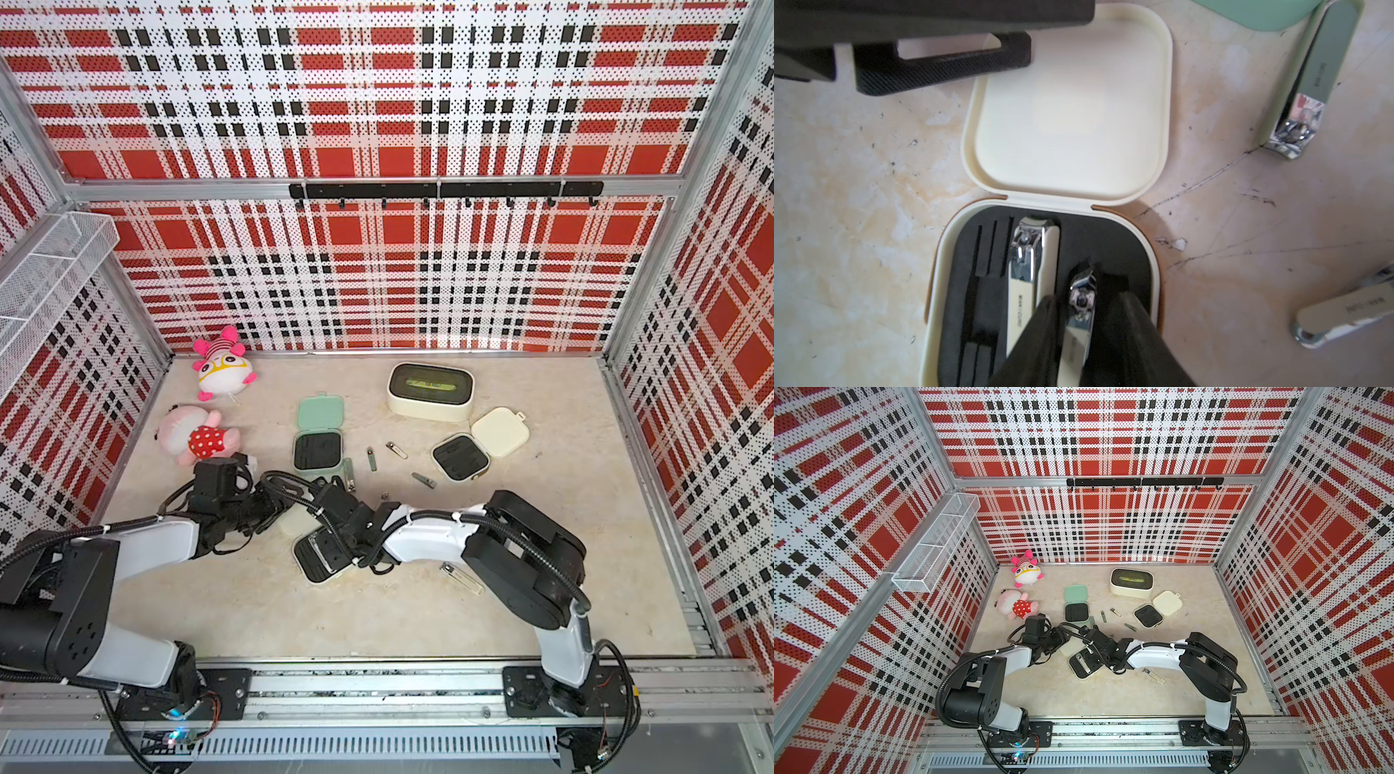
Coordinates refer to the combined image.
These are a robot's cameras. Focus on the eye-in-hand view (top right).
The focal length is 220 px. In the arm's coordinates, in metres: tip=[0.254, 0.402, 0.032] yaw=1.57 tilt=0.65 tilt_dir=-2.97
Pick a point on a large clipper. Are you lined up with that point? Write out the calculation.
Large clipper: pixel (1032, 264)
Spot straight below the gripper: (1085, 312)
Gap right in the picture ≈ -0.024 m
Gap up in the picture ≈ 0.019 m
Picture right, in the arm's axes = (cos(yaw), sin(yaw)) = (cos(1.57), sin(1.57)) = (0.001, 1.000)
Picture up, in the arm's axes = (-sin(yaw), cos(yaw)) = (-1.000, 0.001)
Move = gap right × picture right + gap up × picture up = -0.024 × (0.001, 1.000) + 0.019 × (-1.000, 0.001) = (-0.019, -0.024) m
Goal = tip + move = (0.254, 0.402) + (-0.019, -0.024) = (0.235, 0.378) m
Distance to move = √((-0.019)² + (-0.024)²) = 0.031 m
Lined up (within 0.02 m)? 0.031 ≥ 0.02, so no
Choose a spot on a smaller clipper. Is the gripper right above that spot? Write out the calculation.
Smaller clipper: pixel (1081, 301)
Spot straight below the gripper: (1085, 312)
Gap right in the picture ≈ -0.002 m
Gap up in the picture ≈ 0.004 m
Picture right, in the arm's axes = (cos(yaw), sin(yaw)) = (cos(1.57), sin(1.57)) = (0.001, 1.000)
Picture up, in the arm's axes = (-sin(yaw), cos(yaw)) = (-1.000, 0.001)
Move = gap right × picture right + gap up × picture up = -0.002 × (0.001, 1.000) + 0.004 × (-1.000, 0.001) = (-0.004, -0.002) m
Goal = tip + move = (0.254, 0.402) + (-0.004, -0.002) = (0.250, 0.400) m
Distance to move = √((-0.004)² + (-0.002)²) = 0.004 m
Lined up (within 0.02 m)? 0.004 < 0.02, so yes
